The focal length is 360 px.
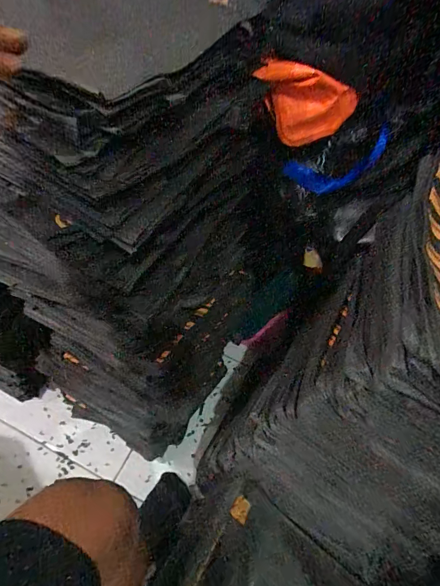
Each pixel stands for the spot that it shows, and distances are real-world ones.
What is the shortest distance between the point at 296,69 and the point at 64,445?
885mm

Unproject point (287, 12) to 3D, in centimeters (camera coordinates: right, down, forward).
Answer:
(8.4, -34.7, 45.0)

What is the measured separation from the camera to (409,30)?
49.3cm

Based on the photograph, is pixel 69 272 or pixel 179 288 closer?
pixel 69 272

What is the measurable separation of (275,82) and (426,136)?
26.9cm

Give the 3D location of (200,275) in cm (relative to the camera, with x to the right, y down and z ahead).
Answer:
(-3.5, -3.3, 66.9)

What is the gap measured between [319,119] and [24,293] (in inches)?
20.52

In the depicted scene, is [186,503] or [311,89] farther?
[186,503]

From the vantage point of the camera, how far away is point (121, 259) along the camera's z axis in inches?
22.36

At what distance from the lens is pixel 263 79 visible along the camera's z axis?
47.7 cm

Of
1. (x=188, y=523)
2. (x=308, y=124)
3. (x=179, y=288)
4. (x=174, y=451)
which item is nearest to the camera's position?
(x=308, y=124)

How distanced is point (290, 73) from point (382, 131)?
7.79 inches

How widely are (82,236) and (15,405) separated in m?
0.618

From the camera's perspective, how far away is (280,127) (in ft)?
1.795

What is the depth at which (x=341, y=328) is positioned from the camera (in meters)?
0.536

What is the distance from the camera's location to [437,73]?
1.699ft

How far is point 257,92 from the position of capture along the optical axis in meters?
0.494

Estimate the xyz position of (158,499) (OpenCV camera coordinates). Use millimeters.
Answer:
(-136, 456, 801)

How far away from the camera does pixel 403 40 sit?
0.504 m

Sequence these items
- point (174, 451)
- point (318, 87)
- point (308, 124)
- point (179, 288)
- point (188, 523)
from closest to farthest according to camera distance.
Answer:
point (318, 87)
point (308, 124)
point (179, 288)
point (188, 523)
point (174, 451)

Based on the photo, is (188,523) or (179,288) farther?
(188,523)

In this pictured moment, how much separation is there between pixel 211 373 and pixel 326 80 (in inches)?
24.97

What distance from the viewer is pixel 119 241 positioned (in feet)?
1.774
